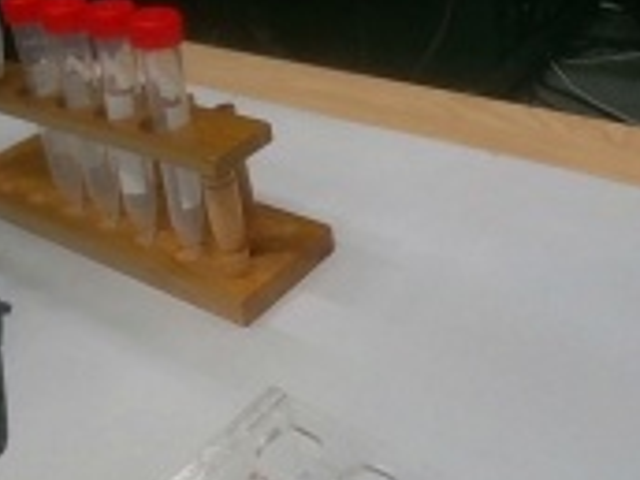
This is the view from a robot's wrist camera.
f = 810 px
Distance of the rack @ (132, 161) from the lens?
36.7 cm
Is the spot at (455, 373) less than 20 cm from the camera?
no
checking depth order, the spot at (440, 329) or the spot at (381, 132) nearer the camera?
the spot at (440, 329)
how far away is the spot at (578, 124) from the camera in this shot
51.1 cm
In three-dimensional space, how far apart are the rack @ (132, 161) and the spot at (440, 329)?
15.7 cm
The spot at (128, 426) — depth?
31.7 cm
